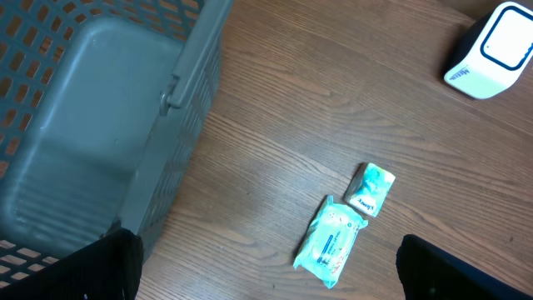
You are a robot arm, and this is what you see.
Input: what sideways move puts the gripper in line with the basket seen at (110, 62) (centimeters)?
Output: 24.9 centimeters left
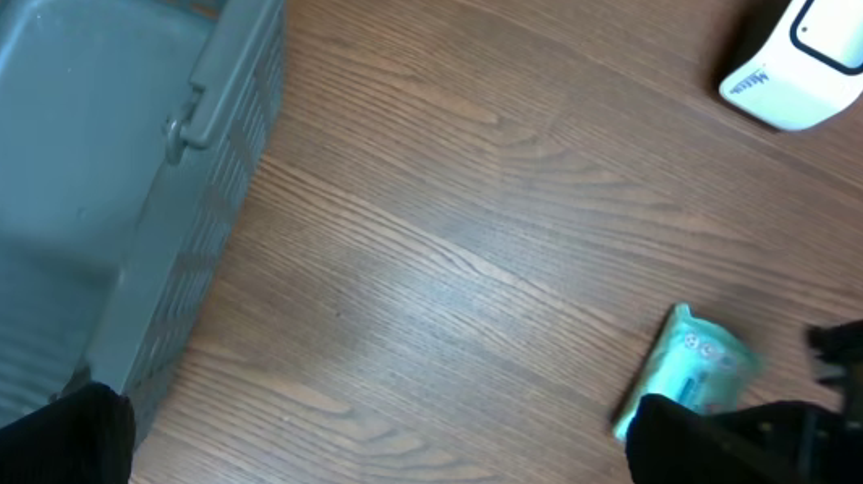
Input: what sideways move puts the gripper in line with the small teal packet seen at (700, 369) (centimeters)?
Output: 27.3 centimeters right
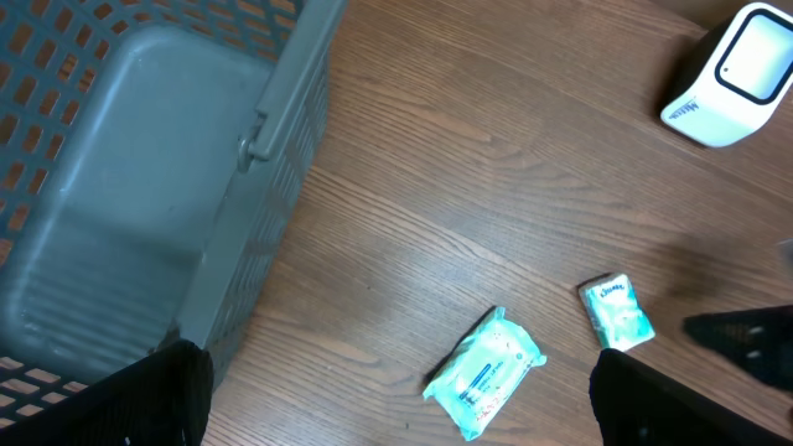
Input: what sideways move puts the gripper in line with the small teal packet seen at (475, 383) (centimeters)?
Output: 8.0 centimeters right
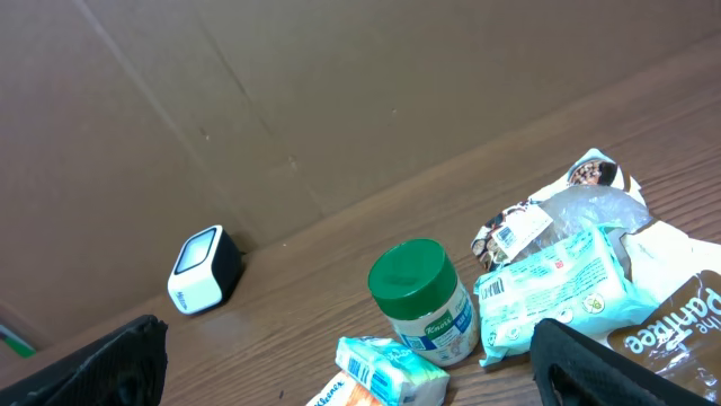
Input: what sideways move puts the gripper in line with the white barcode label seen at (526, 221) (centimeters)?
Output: 15.0 centimeters right
